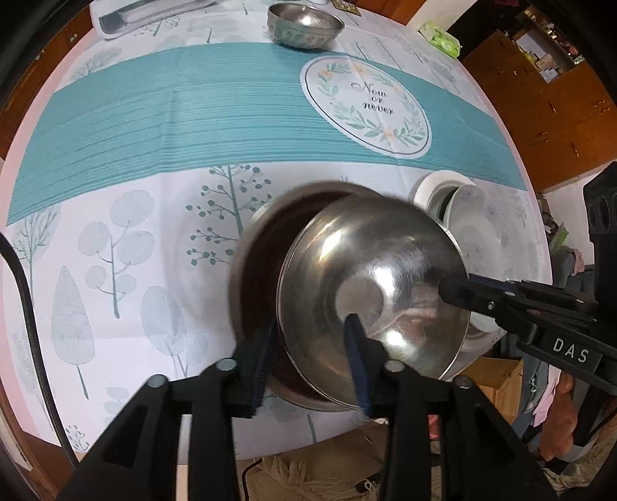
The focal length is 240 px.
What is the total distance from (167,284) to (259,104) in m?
0.194

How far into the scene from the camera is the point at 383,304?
0.472 ft

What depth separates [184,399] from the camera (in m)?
0.064

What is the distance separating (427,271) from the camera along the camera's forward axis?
139mm

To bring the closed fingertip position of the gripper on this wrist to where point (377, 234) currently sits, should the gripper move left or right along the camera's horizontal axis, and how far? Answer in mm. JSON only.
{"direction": "right", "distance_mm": 42}

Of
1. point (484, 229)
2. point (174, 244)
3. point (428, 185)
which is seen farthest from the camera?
point (484, 229)

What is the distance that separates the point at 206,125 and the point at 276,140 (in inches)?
2.78

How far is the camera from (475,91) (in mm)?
423

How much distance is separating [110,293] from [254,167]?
0.161 metres

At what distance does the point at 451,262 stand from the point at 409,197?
125 mm

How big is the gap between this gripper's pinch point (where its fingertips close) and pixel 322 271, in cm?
3.1

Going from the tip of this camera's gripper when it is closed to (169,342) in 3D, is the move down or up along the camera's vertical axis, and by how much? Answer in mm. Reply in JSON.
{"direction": "down", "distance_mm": 25}

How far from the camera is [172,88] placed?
0.582ft

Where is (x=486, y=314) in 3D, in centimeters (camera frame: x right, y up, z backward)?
(10.4, -3.1, -10.7)

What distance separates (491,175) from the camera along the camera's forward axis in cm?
32.3

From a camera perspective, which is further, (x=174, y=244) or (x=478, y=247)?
(x=478, y=247)

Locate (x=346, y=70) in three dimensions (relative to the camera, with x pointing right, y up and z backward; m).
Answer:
(0.056, 0.273, -0.254)

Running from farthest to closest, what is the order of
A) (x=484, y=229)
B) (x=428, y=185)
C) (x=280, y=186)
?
(x=484, y=229), (x=428, y=185), (x=280, y=186)

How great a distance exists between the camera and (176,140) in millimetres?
172

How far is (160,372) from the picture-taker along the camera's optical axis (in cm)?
14.1

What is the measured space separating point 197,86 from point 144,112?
0.064 meters

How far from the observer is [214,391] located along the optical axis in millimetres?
63

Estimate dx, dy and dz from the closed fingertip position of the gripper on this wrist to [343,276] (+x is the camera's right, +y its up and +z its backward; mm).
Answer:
(21, 26, -5)

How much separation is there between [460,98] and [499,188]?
244mm

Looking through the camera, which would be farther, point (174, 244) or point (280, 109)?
point (280, 109)

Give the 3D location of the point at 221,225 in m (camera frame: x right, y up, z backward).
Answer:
(-0.066, 0.028, -0.175)

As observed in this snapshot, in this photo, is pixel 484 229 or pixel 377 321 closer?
pixel 377 321
